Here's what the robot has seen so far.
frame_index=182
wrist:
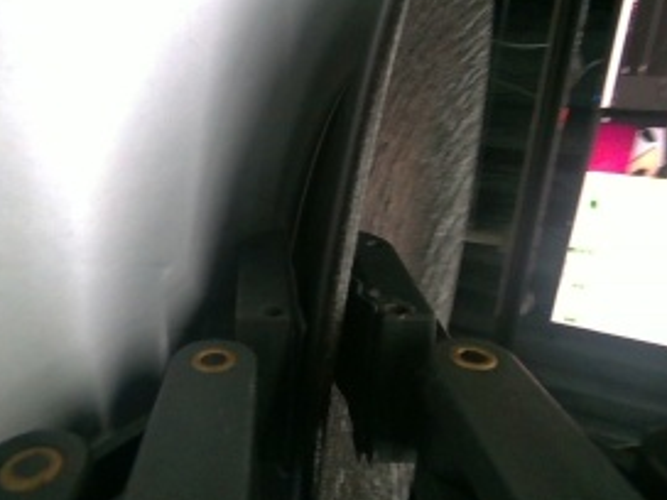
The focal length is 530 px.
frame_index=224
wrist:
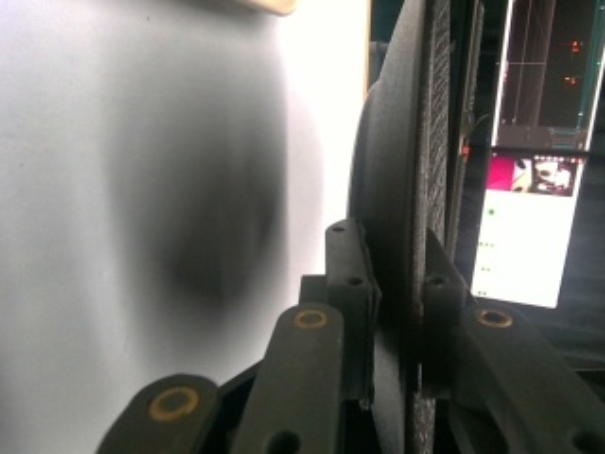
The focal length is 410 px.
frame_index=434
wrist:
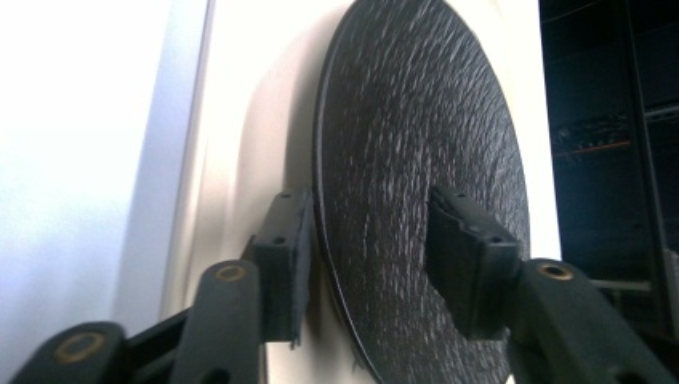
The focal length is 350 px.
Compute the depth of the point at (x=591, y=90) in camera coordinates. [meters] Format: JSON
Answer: {"estimate_m": 1.21}
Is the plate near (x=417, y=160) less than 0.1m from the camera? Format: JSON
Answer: {"estimate": false}
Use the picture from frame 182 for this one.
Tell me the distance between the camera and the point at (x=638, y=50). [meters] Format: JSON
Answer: {"estimate_m": 1.41}
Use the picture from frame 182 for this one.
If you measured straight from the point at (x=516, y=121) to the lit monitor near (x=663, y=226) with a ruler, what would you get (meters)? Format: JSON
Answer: {"estimate_m": 0.47}
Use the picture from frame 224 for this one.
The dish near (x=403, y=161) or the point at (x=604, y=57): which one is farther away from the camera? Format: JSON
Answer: {"estimate": "point at (x=604, y=57)"}
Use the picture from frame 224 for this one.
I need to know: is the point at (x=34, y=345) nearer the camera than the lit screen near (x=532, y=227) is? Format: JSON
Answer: {"estimate": true}
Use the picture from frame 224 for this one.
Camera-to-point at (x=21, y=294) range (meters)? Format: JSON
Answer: {"estimate_m": 0.11}
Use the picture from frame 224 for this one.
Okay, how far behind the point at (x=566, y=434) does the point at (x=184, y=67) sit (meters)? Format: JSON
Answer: {"estimate_m": 0.11}
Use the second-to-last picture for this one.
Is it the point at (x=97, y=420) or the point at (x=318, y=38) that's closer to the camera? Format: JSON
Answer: {"estimate": "point at (x=97, y=420)"}
